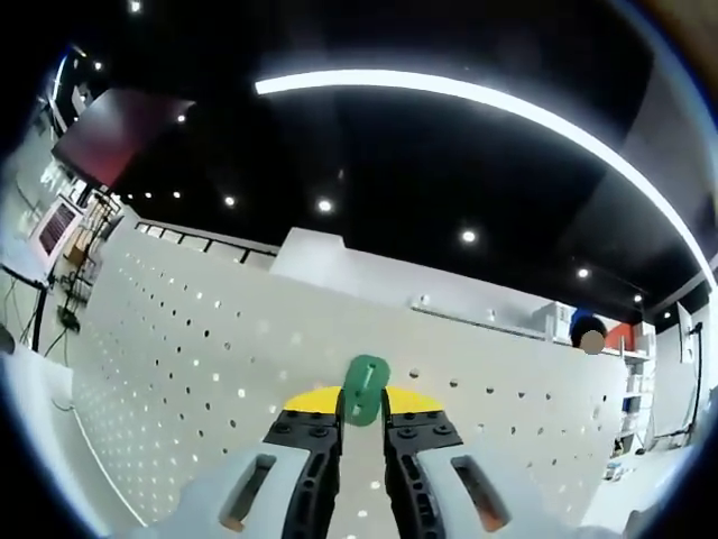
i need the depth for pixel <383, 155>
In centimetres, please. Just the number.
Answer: 198
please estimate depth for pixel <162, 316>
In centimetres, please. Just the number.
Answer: 16
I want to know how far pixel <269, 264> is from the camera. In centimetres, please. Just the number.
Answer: 359
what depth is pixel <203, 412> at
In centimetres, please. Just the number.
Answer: 13
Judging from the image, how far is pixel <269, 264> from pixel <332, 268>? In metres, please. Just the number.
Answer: 1.31
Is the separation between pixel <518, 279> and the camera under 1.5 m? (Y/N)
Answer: N
